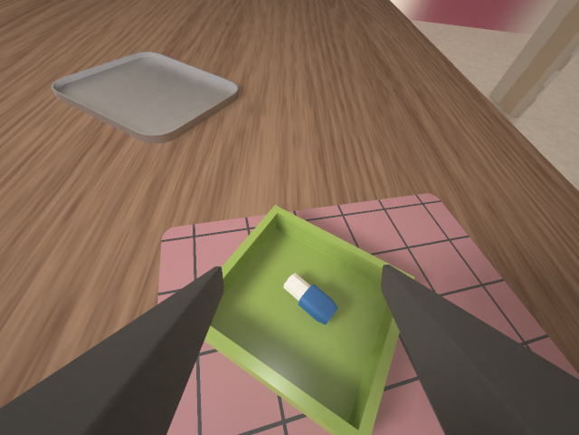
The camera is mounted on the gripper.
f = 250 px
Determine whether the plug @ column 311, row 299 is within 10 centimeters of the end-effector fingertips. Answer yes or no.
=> Yes.
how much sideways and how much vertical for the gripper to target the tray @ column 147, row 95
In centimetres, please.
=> I'd say 19.9 centimeters to the left and 10.9 centimeters up.
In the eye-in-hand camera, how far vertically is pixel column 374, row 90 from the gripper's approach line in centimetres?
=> Nudge it 13.0 centimeters up.
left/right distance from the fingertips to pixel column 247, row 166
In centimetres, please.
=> Maybe 5.6 centimeters to the left.
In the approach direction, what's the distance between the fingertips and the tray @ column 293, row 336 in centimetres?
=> The tray @ column 293, row 336 is 3.4 centimeters ahead.
